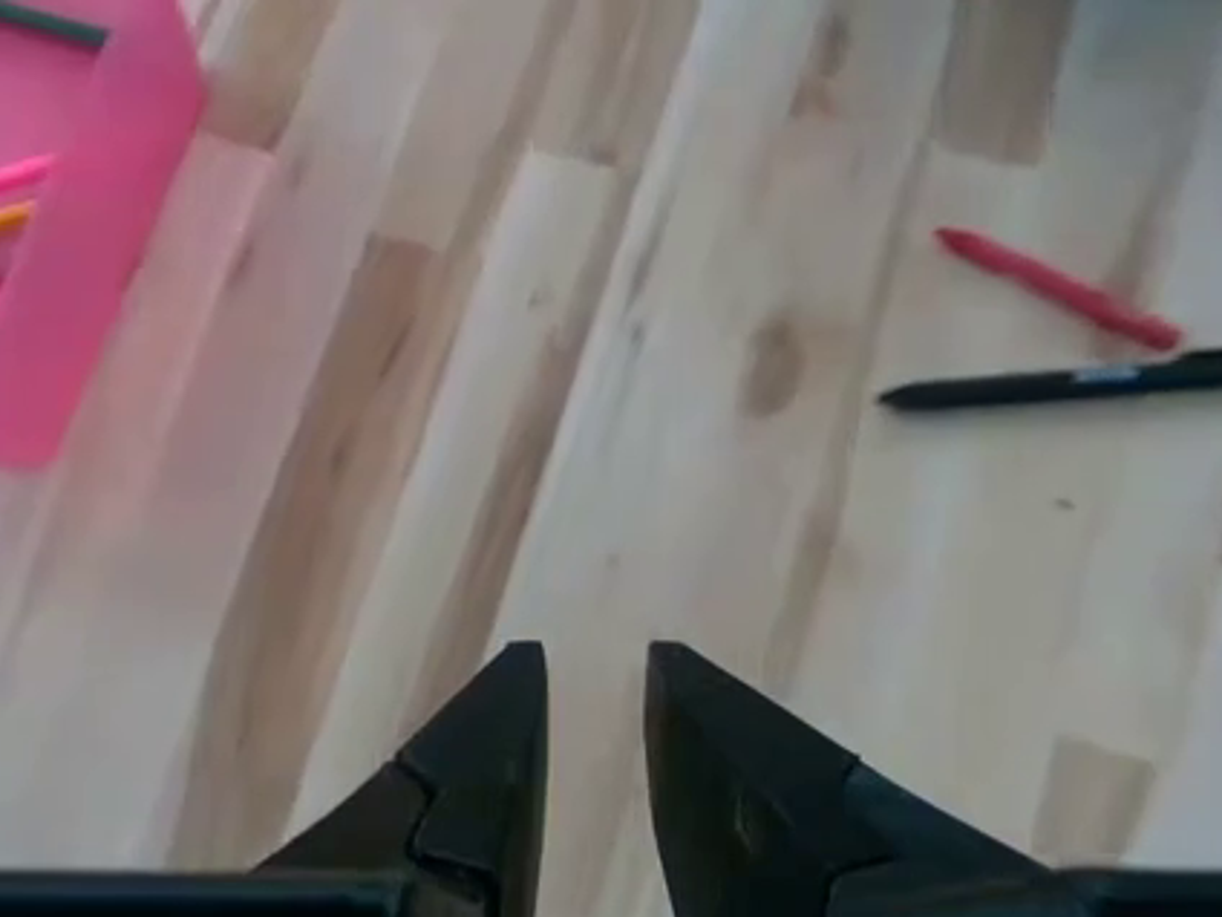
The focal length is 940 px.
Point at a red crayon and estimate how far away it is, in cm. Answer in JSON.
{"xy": [1067, 289], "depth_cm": 31.7}
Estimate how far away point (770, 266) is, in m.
0.33
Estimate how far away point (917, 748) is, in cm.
29.8
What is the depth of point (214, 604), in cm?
31.7
